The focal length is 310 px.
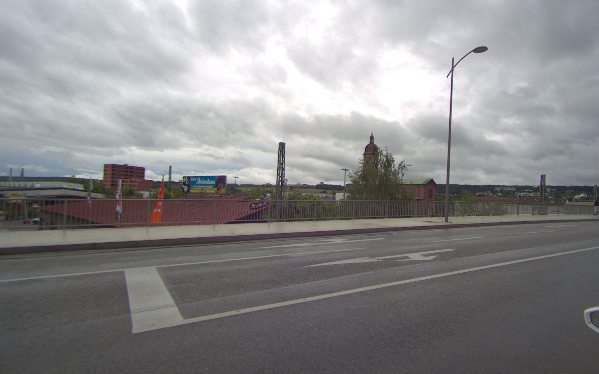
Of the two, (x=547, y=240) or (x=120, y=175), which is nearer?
(x=547, y=240)

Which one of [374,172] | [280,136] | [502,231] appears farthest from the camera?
[374,172]

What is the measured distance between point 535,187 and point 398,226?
4401cm

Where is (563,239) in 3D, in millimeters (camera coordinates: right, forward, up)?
(7718, 9052, -1427)

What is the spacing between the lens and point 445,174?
16.6 metres

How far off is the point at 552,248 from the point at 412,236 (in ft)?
10.0

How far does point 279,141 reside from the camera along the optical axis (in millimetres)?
22009

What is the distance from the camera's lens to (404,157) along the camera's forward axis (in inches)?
1043

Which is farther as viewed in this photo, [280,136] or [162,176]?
[162,176]

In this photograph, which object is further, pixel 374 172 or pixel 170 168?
pixel 170 168

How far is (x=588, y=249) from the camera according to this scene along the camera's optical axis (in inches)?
289

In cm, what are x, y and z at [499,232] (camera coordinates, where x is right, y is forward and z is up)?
(700, 1091, -146)

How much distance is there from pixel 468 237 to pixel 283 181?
14.7 m

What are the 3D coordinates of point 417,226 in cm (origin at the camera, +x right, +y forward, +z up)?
(454, 1207, -142)

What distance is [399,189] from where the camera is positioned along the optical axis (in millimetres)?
27702

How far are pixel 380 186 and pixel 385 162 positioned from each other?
2.47m

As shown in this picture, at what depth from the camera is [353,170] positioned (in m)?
32.3

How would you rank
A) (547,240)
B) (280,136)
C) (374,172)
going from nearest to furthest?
1. (547,240)
2. (280,136)
3. (374,172)

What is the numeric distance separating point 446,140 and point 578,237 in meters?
8.25

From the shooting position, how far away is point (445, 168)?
1652cm

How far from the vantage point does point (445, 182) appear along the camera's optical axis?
16551 mm

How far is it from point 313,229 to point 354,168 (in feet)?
69.7

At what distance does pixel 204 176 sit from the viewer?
37.1 meters
